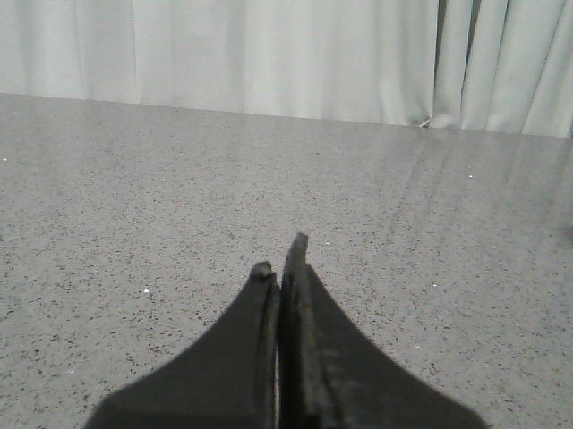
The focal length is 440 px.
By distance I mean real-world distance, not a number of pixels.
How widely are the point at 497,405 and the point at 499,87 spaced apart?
67.4 cm

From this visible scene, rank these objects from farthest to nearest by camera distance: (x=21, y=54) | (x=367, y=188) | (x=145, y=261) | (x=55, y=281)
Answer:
(x=21, y=54), (x=367, y=188), (x=145, y=261), (x=55, y=281)

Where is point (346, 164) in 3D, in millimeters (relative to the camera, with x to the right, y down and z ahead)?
(81, -41, 601)

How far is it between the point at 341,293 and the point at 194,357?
27.9 cm

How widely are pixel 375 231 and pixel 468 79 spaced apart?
48.5 centimetres

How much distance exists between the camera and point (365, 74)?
30.54 inches

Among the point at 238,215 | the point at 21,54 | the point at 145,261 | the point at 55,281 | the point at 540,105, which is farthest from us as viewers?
the point at 540,105

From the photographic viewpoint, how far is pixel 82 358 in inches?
10.35

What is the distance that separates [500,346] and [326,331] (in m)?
0.271

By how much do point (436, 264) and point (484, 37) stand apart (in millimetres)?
530

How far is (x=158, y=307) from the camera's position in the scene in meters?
0.308

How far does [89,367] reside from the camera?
25.7 centimetres

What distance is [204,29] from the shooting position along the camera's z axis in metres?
0.728

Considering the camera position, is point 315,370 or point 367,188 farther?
point 367,188

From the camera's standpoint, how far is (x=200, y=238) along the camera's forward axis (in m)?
0.397

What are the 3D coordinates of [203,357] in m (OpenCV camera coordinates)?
(-0.014, 0.027, 0.072)

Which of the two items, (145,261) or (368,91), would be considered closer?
(145,261)

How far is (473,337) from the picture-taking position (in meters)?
0.309

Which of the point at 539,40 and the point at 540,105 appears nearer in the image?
the point at 539,40

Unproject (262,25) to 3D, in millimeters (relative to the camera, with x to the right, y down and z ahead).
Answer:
(-41, -284, 739)

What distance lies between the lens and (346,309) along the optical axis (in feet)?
1.061

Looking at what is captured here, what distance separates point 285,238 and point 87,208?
19.5 cm

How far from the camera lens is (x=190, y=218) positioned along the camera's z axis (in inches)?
16.84
